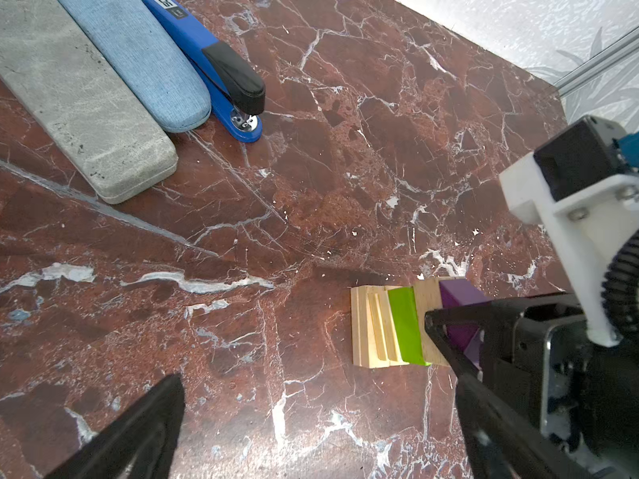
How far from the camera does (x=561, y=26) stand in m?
0.572

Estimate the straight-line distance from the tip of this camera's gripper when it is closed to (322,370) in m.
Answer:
0.191

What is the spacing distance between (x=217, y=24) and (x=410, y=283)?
1.235ft

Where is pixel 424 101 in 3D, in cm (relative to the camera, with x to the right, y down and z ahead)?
(17.5, -21.4, 44.3)

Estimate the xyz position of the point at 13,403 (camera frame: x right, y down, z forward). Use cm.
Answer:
(-20.8, 10.4, 18.4)

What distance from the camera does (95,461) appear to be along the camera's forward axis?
61mm

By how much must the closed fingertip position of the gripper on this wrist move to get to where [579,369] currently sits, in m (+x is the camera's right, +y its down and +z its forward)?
(0.110, 0.001, 0.019)

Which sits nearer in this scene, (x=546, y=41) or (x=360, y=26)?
(x=360, y=26)

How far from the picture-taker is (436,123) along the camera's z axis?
0.441 m

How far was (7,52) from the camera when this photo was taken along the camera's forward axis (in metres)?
0.201

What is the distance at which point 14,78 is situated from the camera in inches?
7.82

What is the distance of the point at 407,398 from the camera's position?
0.989ft

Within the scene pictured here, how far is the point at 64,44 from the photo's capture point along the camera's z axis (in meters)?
0.217

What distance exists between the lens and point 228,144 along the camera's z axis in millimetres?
289

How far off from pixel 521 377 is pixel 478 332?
0.066 meters

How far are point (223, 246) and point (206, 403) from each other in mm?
127

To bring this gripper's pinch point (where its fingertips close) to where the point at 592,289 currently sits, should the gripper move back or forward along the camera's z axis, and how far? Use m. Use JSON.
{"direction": "forward", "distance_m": 0.018}

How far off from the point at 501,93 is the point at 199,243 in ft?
2.100

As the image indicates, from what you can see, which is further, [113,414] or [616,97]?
[616,97]

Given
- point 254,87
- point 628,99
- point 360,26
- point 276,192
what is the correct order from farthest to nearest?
1. point 628,99
2. point 360,26
3. point 276,192
4. point 254,87

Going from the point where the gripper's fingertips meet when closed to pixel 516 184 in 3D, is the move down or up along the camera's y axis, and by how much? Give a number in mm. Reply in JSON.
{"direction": "up", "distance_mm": 79}

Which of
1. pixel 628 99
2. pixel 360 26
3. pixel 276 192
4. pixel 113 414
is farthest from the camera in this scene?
pixel 628 99

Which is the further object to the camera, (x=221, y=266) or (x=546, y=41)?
(x=546, y=41)

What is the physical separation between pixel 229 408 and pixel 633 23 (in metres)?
1.006

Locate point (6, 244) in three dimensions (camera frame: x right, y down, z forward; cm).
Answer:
(-23.2, 0.3, 20.2)

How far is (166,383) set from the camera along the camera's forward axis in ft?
0.287

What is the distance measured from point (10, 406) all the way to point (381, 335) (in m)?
0.280
